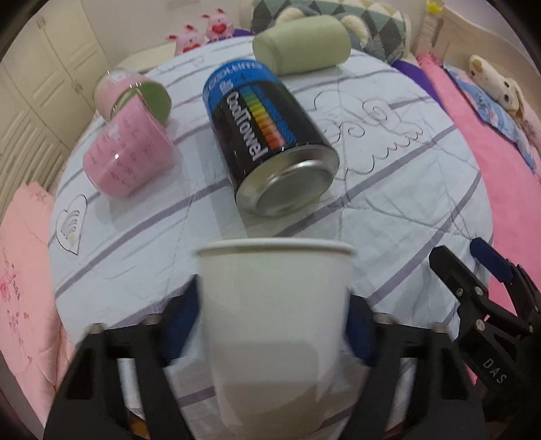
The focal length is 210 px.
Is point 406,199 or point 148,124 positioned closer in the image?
point 148,124

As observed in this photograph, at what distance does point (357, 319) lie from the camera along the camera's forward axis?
0.075 meters

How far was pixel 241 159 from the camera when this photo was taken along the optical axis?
9.9 cm

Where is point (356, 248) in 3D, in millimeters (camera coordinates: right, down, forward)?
(59, 17, 127)

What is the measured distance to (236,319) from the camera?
6.6cm

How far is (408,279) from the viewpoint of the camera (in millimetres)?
114

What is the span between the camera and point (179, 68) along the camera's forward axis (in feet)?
0.768

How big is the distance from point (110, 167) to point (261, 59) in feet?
0.659

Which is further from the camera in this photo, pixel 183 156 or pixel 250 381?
pixel 183 156

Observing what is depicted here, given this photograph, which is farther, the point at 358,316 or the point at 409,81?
the point at 409,81

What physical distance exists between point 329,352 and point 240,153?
0.324 feet

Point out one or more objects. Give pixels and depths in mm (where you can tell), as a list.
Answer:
- pink cylinder [128, 156]: 117 mm
- striped quilt [389, 210]: 134 mm
- pink-green jar [132, 95]
- white paper cup [276, 325]: 63 mm
- green roll [301, 46]: 164 mm

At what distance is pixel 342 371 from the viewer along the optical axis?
0.098 m

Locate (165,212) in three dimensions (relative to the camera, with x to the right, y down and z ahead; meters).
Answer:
(-0.076, -0.007, 0.144)

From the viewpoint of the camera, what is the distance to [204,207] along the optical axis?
145 millimetres

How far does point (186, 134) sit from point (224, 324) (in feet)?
0.556

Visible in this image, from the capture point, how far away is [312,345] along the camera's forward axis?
2.54 inches

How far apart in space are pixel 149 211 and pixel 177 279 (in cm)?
6.0
